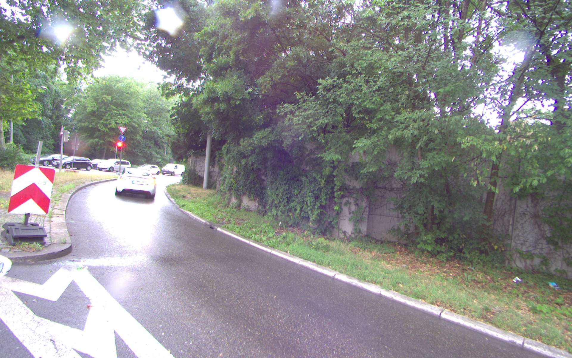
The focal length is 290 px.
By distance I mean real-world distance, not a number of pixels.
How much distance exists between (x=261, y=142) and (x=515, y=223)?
6923 mm

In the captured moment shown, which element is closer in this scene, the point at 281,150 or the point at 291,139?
the point at 291,139

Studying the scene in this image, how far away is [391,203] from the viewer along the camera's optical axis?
10.0 metres

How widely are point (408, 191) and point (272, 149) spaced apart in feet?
13.7

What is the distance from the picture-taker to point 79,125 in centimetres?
5200

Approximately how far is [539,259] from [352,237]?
466 centimetres

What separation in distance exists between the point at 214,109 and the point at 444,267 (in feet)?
25.8

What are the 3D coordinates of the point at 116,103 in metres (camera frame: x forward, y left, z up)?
(55.16, 32.03, 14.96)

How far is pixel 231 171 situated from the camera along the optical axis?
14416mm

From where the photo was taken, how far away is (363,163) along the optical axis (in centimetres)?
934

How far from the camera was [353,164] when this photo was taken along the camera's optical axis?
9.29 metres

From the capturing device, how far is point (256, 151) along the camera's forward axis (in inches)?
377

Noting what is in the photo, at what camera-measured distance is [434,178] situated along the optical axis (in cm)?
677

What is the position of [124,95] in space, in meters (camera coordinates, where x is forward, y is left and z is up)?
(54.10, 29.87, 16.28)

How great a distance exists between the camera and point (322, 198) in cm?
908

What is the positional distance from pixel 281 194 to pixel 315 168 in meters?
1.45

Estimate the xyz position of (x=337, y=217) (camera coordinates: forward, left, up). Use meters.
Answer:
(9.39, -1.61, -0.92)

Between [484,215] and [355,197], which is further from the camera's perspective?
[355,197]

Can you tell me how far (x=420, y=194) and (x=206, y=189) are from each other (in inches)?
674

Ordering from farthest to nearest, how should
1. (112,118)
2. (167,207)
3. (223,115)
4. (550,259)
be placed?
(112,118)
(167,207)
(223,115)
(550,259)

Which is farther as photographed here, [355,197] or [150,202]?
[150,202]

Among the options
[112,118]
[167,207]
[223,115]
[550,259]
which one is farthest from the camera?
[112,118]

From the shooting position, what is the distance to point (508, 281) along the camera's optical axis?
6145 millimetres
